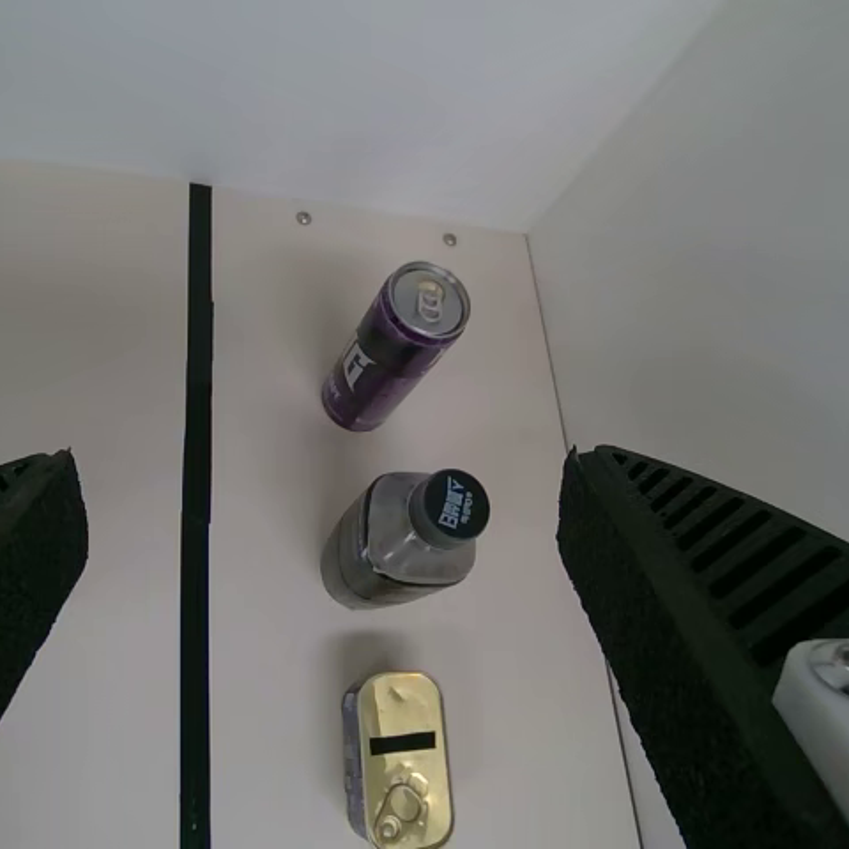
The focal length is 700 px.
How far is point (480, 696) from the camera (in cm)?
49.6
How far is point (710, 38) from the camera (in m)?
0.476
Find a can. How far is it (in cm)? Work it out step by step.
Pixel: (393, 347)
Endpoints: (361, 319), (424, 374)
Span in pixels = sqrt((424 - 361)^2 + (374 - 319)^2) = 84 px
Physical span ≈ 5.3 cm
Distance from the camera = focal length * physical span / span in pixels = 700 * 5.3 / 84 = 44.2 cm
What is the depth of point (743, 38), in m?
0.448
